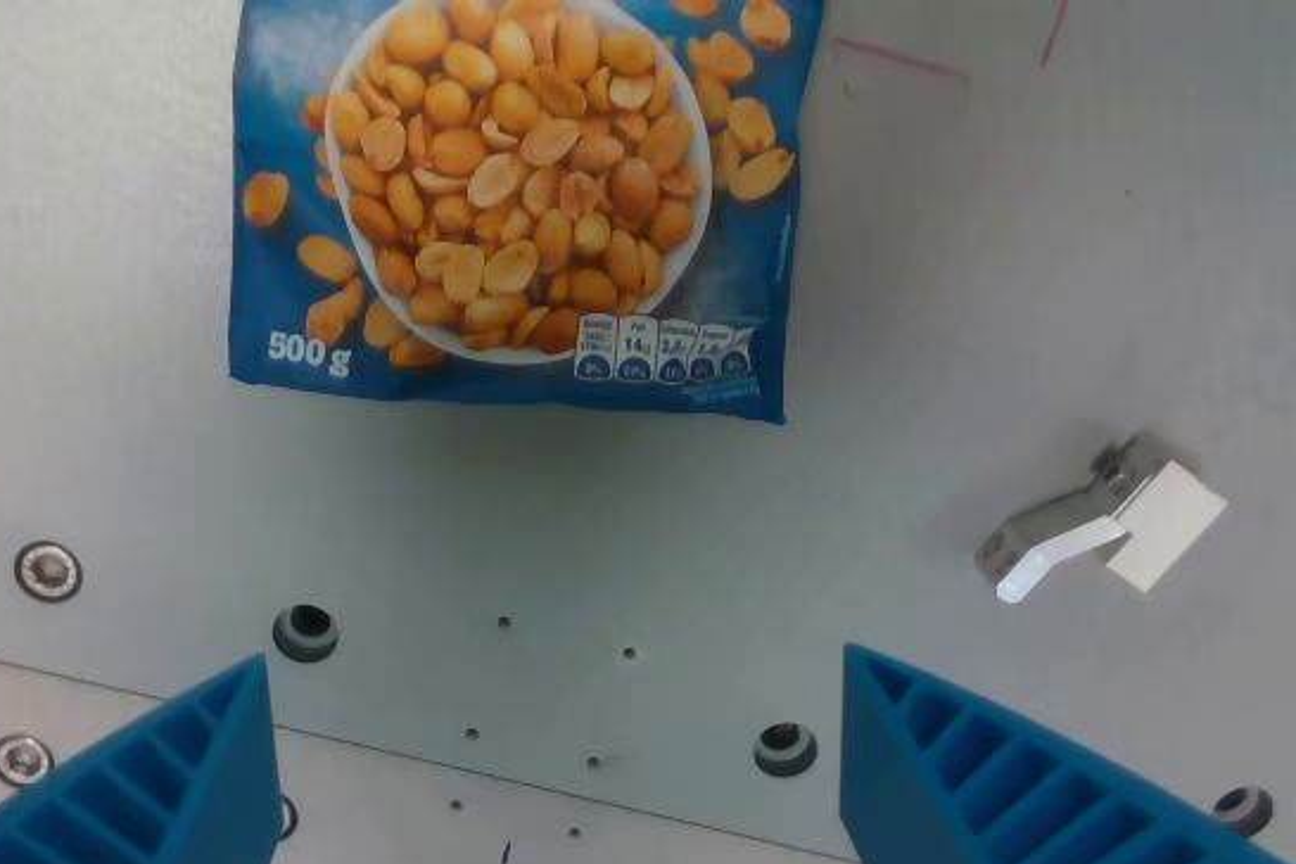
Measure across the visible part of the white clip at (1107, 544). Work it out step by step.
Physical size: about 3.3 cm
Edges: (1071, 492), (1142, 593)
Size in pixels = sqrt((1142 - 1071)^2 + (593 - 492)^2) = 123 px
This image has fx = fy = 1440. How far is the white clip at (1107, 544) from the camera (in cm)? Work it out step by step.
Distance = focal length * physical size / size in pixels = 1440 * 3.3 / 123 = 38.6 cm
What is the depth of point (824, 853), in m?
0.442
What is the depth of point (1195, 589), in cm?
40.6
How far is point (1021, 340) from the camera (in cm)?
37.4
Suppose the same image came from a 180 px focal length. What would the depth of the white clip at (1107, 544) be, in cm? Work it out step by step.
Distance = focal length * physical size / size in pixels = 180 * 3.3 / 123 = 4.8 cm
